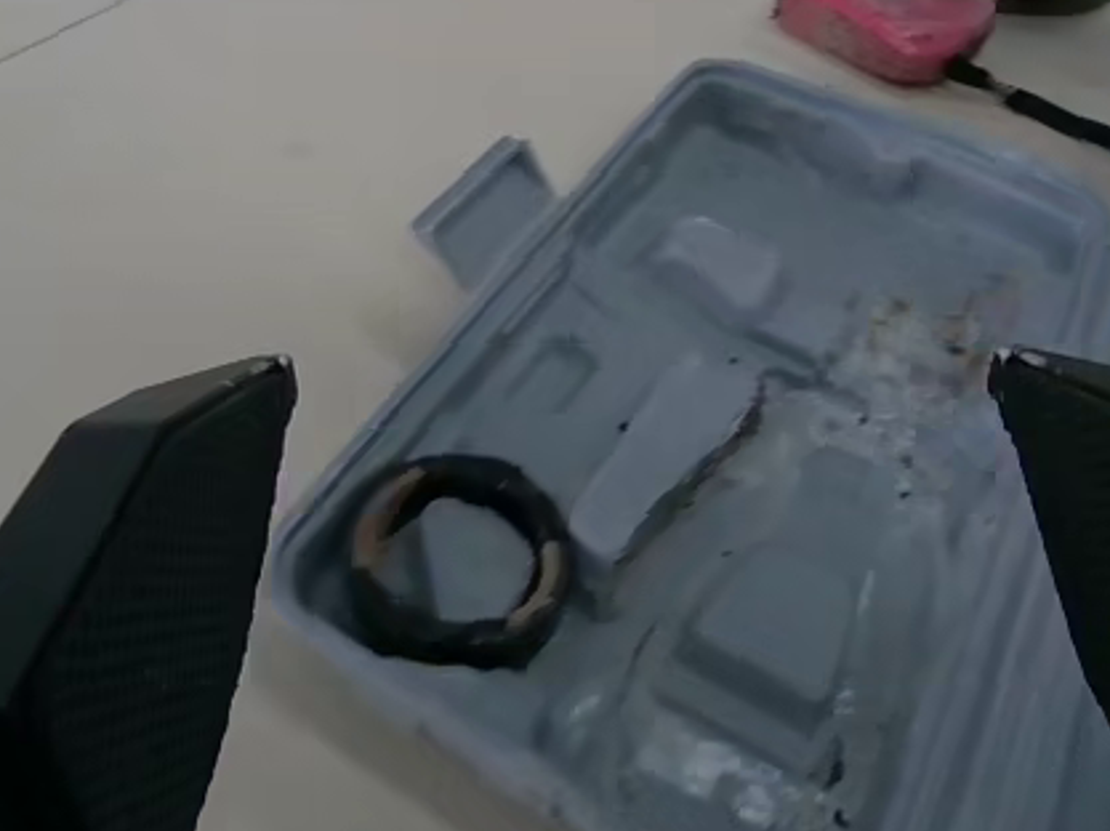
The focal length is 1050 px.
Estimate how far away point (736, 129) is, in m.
0.288
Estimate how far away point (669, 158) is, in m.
0.271
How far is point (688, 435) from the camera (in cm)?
21.0
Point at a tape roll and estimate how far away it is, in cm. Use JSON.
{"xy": [461, 555], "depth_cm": 18.9}
